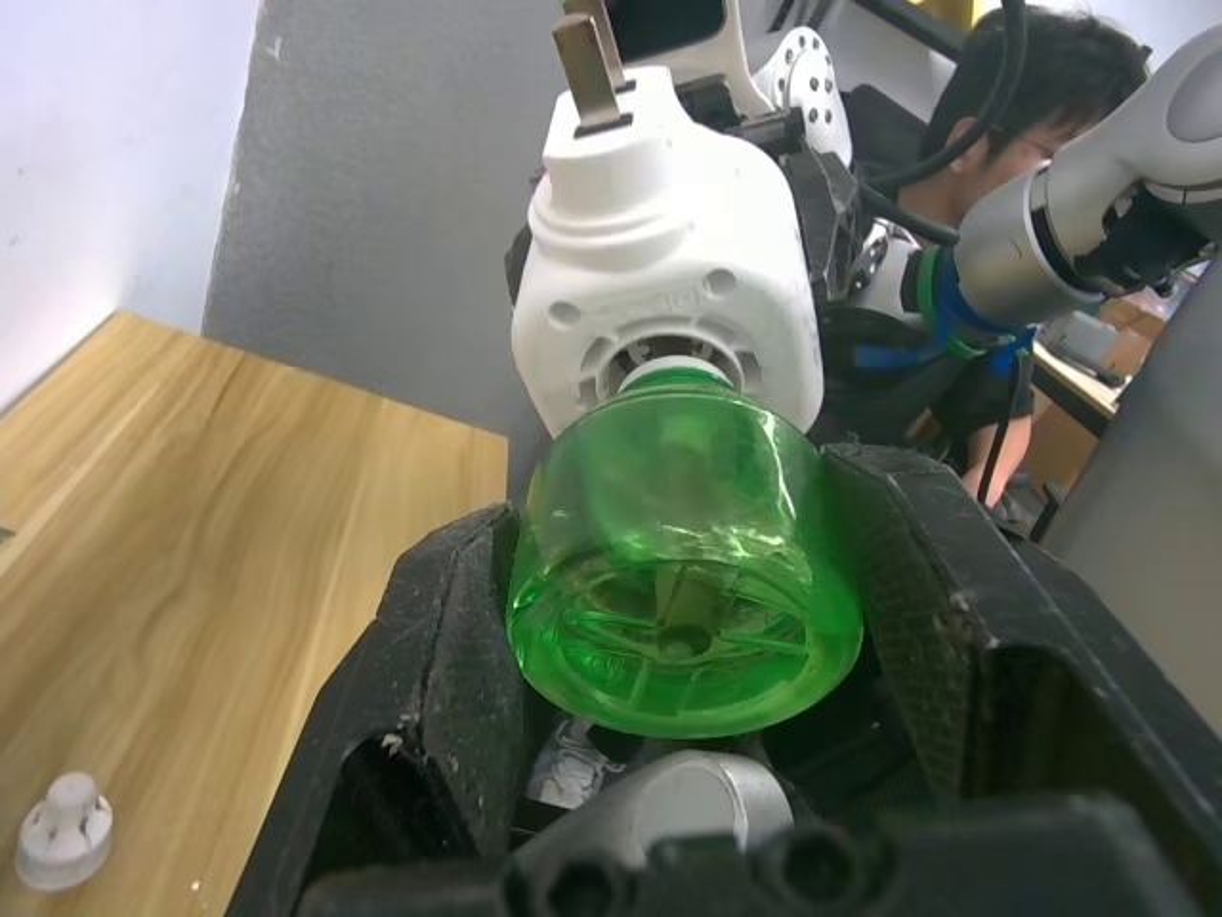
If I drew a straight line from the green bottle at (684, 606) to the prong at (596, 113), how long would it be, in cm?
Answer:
7.6
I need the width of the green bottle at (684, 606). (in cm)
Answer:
4.2
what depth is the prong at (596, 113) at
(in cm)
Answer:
11.5
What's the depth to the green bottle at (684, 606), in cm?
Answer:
9.2
